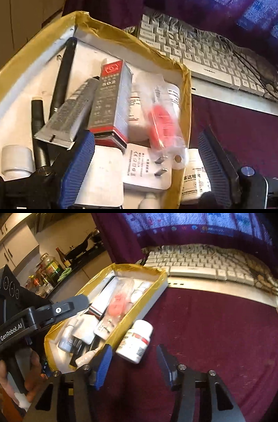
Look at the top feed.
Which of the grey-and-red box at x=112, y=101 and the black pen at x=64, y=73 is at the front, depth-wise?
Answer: It looks like the grey-and-red box is nearer.
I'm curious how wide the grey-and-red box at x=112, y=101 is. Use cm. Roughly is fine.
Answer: 3 cm, roughly.
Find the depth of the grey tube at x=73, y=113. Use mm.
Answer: About 159 mm.
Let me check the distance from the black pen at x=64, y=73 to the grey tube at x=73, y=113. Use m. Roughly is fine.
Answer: Just about 0.07 m.
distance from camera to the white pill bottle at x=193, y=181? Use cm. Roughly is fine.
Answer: 16 cm from the camera.
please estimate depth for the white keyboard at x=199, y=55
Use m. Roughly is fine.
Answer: Close to 0.32 m.
